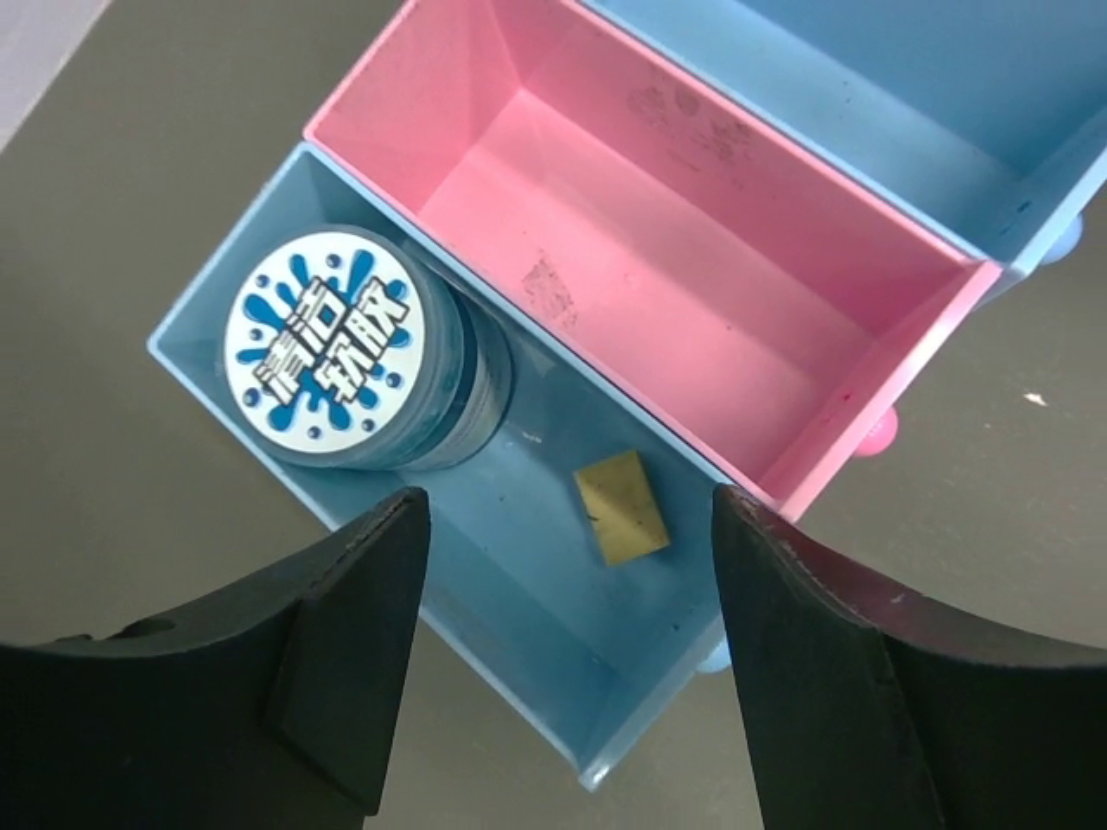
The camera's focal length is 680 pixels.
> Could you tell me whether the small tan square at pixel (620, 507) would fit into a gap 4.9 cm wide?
Yes
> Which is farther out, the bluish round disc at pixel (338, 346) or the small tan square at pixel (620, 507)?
small tan square
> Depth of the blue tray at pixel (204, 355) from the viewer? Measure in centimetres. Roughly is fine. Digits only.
20
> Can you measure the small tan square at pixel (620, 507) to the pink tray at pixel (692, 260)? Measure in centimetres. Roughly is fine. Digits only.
9
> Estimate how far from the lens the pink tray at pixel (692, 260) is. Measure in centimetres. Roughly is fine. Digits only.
23
